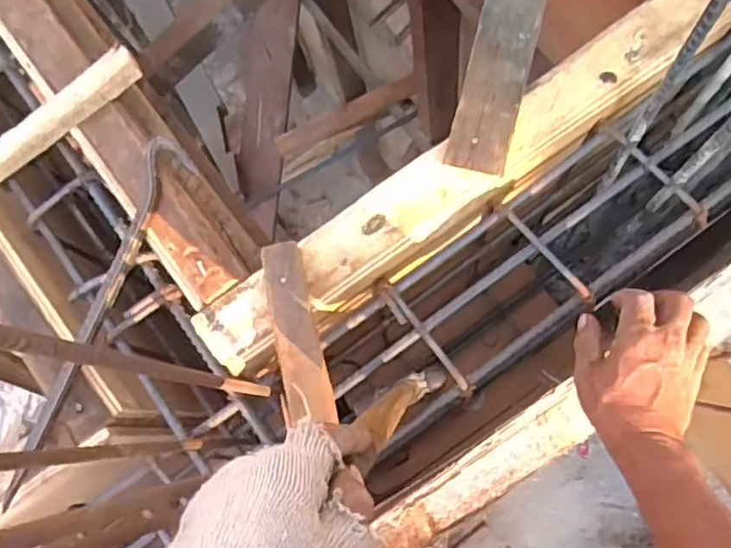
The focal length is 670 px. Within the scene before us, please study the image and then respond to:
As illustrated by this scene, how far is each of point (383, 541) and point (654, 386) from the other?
0.266 metres

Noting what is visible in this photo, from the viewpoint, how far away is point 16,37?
726 millimetres

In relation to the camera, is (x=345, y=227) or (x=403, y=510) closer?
(x=403, y=510)

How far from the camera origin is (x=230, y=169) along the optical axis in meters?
2.159

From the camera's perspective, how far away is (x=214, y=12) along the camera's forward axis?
115.6 cm

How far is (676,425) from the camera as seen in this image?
19.18 inches

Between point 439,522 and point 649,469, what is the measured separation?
201 mm

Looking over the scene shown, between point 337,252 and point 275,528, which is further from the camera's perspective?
point 337,252

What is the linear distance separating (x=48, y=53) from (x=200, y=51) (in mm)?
506

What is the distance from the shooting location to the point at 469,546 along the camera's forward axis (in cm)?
186.7

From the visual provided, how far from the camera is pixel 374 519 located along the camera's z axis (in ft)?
1.936

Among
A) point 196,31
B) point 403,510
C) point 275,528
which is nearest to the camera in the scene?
point 275,528

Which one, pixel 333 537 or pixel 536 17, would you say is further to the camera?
pixel 536 17

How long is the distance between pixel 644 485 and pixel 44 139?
0.643 meters

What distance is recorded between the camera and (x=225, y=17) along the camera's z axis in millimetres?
1154

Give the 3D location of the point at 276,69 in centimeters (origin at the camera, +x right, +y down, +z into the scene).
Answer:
(-28.3, -64.6, 219.9)

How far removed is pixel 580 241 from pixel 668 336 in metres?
0.529

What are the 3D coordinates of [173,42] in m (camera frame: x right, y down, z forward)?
(-0.324, -0.389, 1.173)

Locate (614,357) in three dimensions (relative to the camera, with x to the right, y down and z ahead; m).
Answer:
(0.186, 0.063, 0.494)

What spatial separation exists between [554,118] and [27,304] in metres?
0.557

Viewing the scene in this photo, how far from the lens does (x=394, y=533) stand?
1.894 ft

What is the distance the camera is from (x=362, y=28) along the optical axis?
7.878ft

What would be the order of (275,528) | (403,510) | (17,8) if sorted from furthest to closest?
(17,8)
(403,510)
(275,528)
